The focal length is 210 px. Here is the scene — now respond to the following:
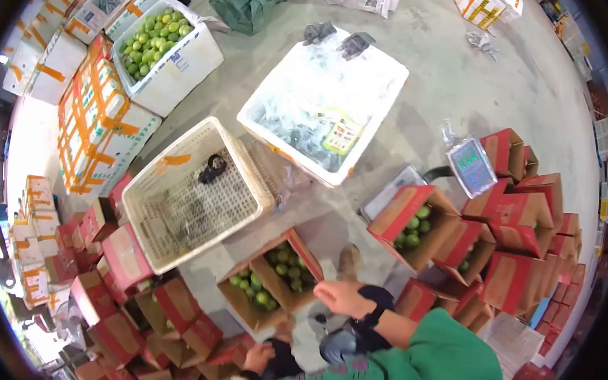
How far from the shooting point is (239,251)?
0.961 metres

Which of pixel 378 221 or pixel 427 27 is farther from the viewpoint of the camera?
pixel 427 27

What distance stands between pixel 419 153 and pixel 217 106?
1086 mm

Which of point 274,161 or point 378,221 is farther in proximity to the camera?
point 274,161

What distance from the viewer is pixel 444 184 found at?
0.966 metres

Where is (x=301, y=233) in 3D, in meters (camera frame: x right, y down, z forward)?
(-0.010, 0.206, 0.985)

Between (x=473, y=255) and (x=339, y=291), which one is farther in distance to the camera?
(x=473, y=255)

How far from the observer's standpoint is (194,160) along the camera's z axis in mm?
894

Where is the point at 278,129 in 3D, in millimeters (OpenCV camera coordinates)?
(-96, -228, 773)

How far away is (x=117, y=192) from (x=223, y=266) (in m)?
0.715

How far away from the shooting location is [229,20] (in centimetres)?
94.8

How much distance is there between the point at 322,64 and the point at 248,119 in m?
0.378

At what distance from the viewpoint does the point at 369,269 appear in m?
0.958

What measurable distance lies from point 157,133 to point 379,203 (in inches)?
50.47

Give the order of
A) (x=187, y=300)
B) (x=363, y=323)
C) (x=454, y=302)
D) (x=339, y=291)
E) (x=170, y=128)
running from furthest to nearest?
(x=170, y=128) → (x=187, y=300) → (x=454, y=302) → (x=339, y=291) → (x=363, y=323)

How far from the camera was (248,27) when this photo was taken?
94.1 centimetres

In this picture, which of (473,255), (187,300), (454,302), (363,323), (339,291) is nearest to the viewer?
(363,323)

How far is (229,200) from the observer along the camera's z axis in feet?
3.210

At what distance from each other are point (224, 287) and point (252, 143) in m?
0.672

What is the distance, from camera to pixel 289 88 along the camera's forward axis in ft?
2.452

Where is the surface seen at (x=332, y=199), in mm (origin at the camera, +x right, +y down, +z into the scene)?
(131, 46, 987)

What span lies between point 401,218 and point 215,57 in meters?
1.031

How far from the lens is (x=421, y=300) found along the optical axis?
2.480 feet
